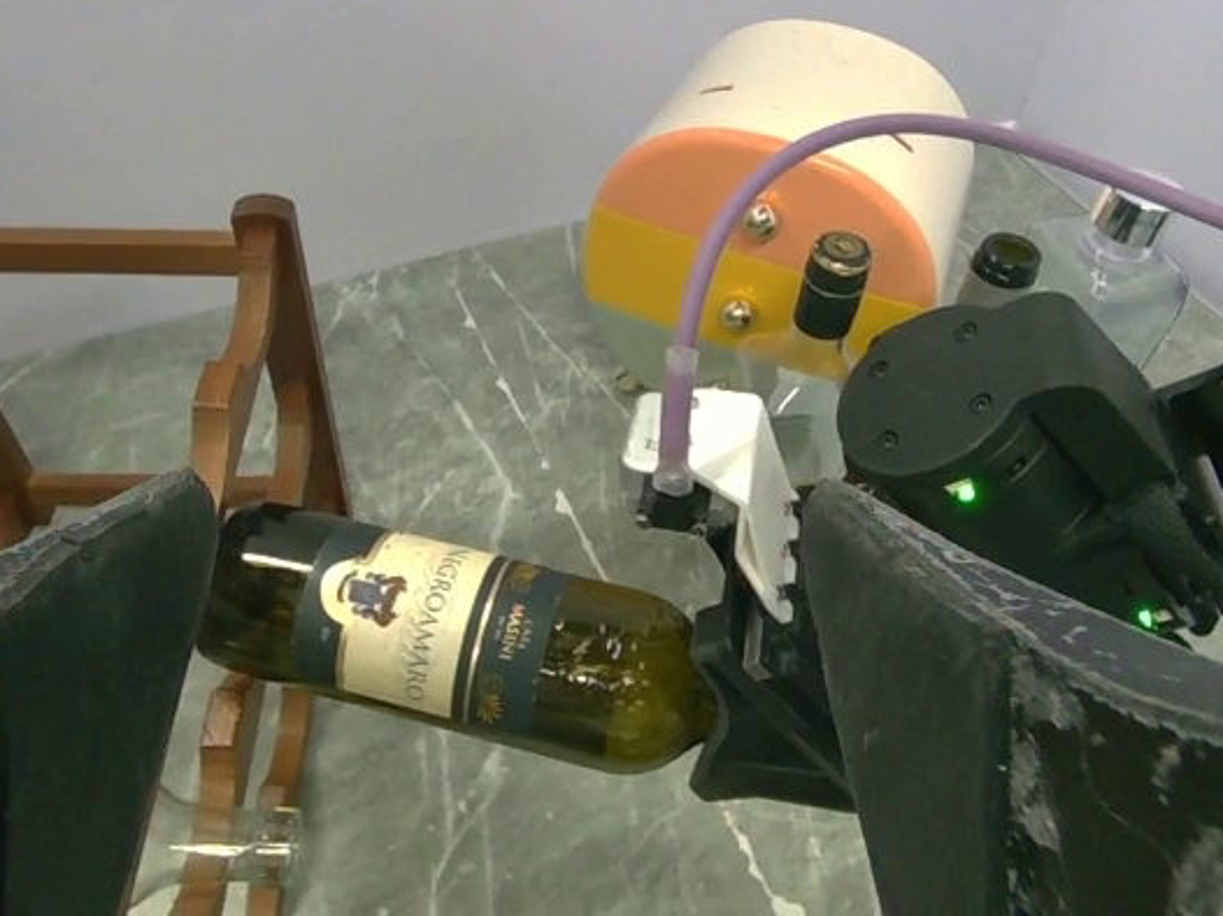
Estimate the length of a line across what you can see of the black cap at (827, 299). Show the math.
Real span ≈ 5.3 cm
Endpoints: (815, 336), (850, 233)
Span in pixels = √((850 − 815)² + (336 − 233)²) = 109 px
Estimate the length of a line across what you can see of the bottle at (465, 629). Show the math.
Real span ≈ 6.6 cm
Endpoints: (442, 725), (485, 553)
Span in pixels = √((485 − 442)² + (725 − 553)²) = 177 px
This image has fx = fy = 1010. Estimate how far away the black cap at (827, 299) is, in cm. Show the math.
Distance = focal length × real span ÷ span in pixels = 1010 × 5.3 ÷ 109 = 49.1 cm
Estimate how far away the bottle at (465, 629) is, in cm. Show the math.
Distance = focal length × real span ÷ span in pixels = 1010 × 6.6 ÷ 177 = 37.7 cm
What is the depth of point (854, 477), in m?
0.29
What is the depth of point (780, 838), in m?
0.55
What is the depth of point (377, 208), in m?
0.84
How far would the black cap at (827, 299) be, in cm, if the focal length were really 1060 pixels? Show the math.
Distance = focal length × real span ÷ span in pixels = 1060 × 5.3 ÷ 109 = 51.5 cm
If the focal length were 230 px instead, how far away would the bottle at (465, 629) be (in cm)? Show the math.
Distance = focal length × real span ÷ span in pixels = 230 × 6.6 ÷ 177 = 8.6 cm
